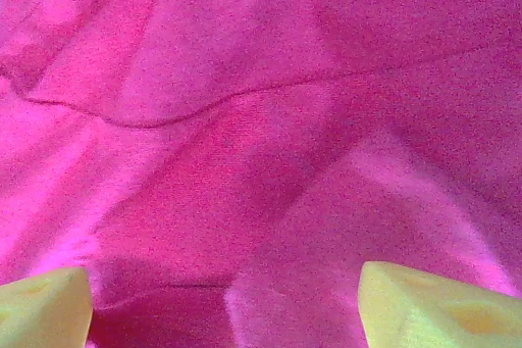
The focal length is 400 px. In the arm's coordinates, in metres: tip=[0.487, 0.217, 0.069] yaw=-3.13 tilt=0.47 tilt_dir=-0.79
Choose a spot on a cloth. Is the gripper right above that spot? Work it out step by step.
Cloth: at (233, 96)
Going straight down, the gripper lands at: (269, 220)
Gap right in the image ≈ -0.013 m
Gap up in the image ≈ 0.042 m
Image right, in the arm's axes = (cos(yaw), sin(yaw)) = (cos(-3.13), sin(-3.13)) = (-1.000, -0.012)
Image up, in the arm's axes = (-sin(yaw), cos(yaw)) = (0.012, -1.000)
Move = gap right × image right + gap up × image up = -0.013 × (-1.000, -0.012) + 0.042 × (0.012, -1.000) = (0.014, -0.042) m
Target = tip + move = (0.487, 0.217) + (0.014, -0.042) = (0.501, 0.175) m
Length of the move = √(0.014² + (-0.042)²) = 0.044 m
Lined up (within 0.02 m)? 0.044 ≥ 0.02, so no
